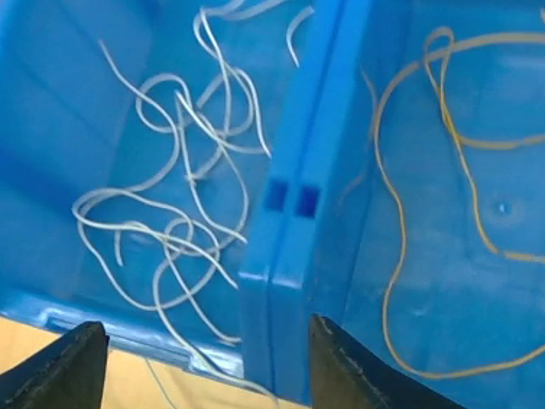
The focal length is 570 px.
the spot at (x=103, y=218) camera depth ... 0.32 metres
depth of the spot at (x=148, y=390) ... 0.29 metres
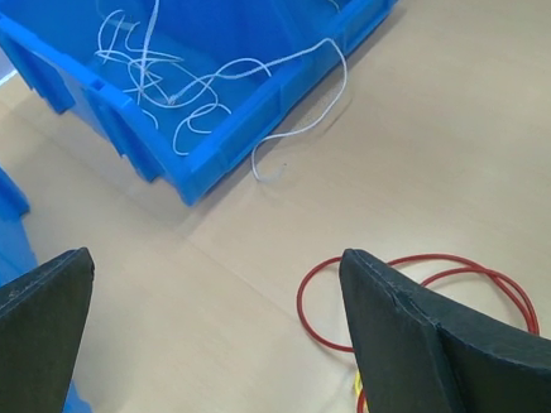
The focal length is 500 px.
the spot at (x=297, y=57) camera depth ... 0.39 metres
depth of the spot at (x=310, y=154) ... 0.41 metres
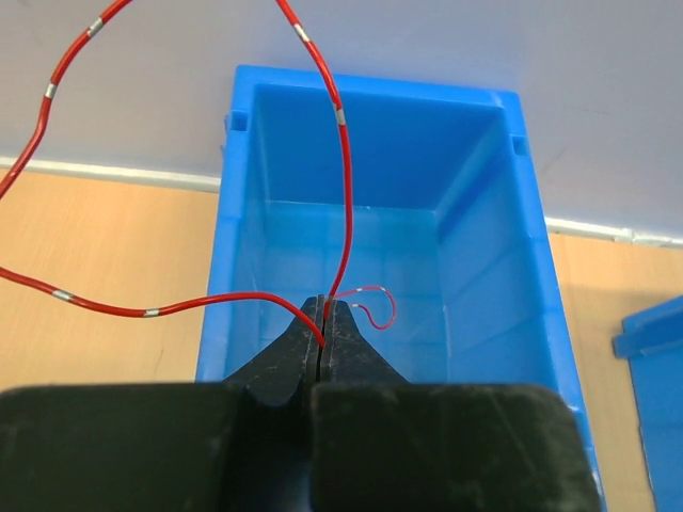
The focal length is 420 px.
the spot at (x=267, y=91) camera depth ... 0.21 metres
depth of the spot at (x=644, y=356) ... 0.27 metres
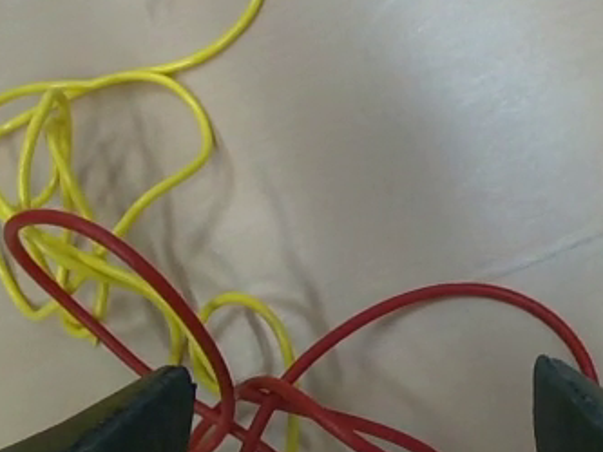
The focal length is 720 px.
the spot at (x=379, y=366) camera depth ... 0.18 metres
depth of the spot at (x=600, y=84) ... 0.17 metres
